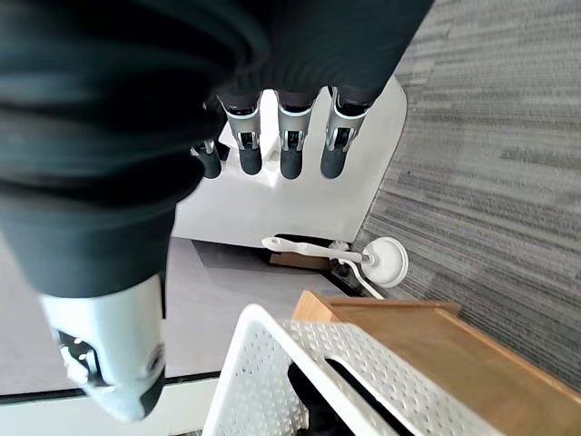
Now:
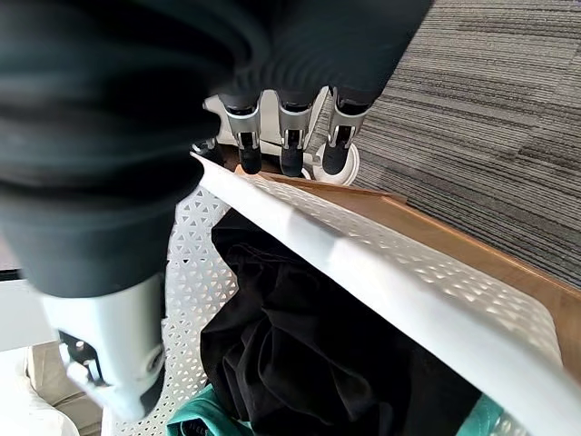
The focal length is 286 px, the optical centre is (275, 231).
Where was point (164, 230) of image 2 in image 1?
on the gripper
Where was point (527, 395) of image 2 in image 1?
out of view
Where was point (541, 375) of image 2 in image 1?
out of view
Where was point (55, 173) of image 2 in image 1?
on the gripper
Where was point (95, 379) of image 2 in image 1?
on the gripper
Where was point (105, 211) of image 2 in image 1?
on the gripper
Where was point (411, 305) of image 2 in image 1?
out of view
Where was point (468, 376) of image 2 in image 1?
out of view
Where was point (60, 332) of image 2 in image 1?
on the gripper
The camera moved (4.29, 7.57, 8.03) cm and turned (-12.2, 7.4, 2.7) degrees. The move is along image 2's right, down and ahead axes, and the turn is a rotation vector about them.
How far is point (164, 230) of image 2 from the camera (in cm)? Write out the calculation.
Same point in image 1: it moves with the camera, so can't triangulate
Depth by eye ≈ 6.6 cm
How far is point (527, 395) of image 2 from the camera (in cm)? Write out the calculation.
Same point in image 1: out of view, so can't triangulate
Depth by eye ≈ 5.5 cm
